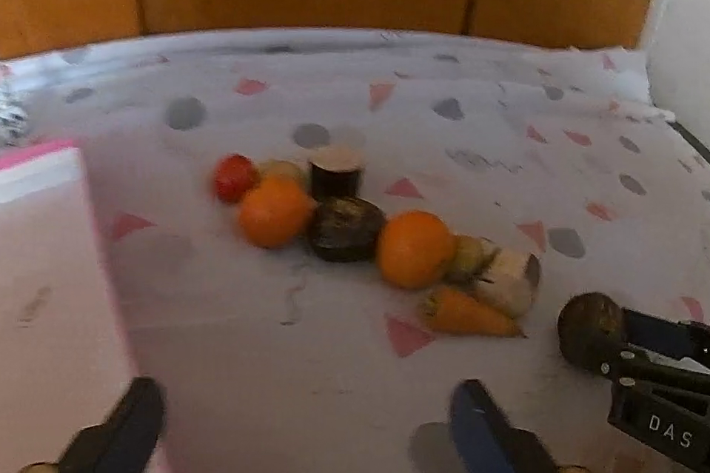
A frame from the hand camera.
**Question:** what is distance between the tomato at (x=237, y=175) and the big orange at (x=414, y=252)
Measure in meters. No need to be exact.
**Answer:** ~0.11 m.

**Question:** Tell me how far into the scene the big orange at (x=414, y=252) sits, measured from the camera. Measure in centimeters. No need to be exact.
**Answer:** ~22 cm.

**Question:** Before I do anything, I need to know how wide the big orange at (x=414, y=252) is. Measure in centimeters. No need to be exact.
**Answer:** ~4 cm.

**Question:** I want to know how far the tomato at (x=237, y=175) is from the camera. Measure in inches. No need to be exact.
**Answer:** ~10 in.

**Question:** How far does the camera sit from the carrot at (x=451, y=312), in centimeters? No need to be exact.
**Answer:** ~21 cm.

